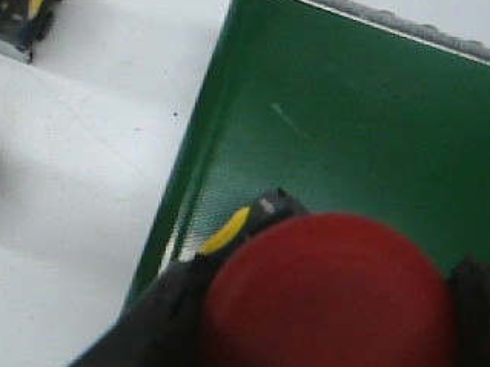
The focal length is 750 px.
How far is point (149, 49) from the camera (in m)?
0.274
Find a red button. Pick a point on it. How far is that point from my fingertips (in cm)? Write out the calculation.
Where the fingertips would meet: at (327, 360), depth: about 11.6 cm
Red button: at (331, 314), depth: about 10.3 cm
Ahead = object depth - fingertip depth = 10.3 - 11.6 = -1.3 cm
Right of the fingertips: about 0.1 cm
Down from the fingertips: about -1.0 cm
Distance = sqrt(ahead^2 + right^2 + down^2) = sqrt((-1.3)^2 + 0.1^2 + (-1.0)^2) = 1.6 cm
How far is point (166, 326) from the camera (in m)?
0.091
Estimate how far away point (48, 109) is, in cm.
26.4
